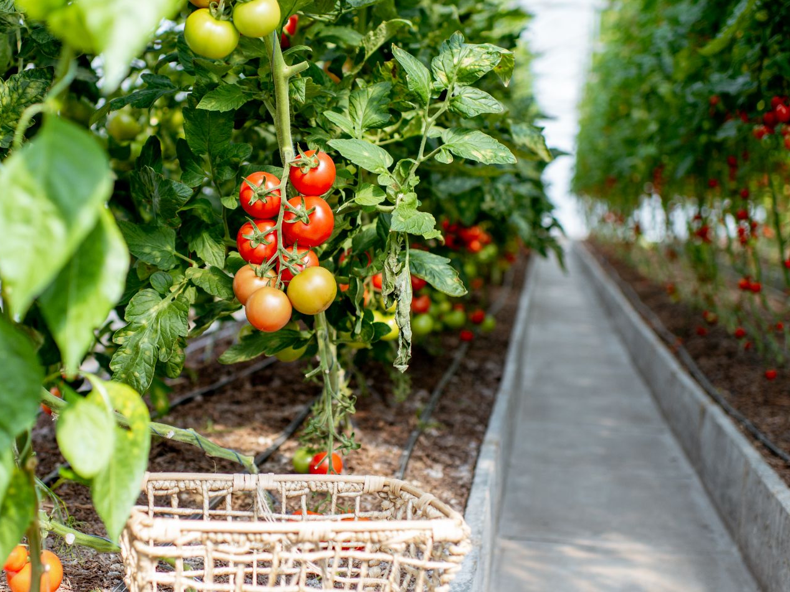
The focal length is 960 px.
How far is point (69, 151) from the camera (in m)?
0.615
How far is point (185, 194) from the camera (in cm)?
107.7
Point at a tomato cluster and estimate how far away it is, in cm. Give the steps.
Location: (293, 246)
Endpoints: (272, 330), (306, 150)
Apparent size = √((306 − 272)² + (330 − 150)²) = 183 px
Physical size ≈ 19.0 cm
Distance = focal length × physical size ÷ apparent size = 960 × 19.0 ÷ 183 = 99.7 cm
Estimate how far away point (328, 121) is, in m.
1.153
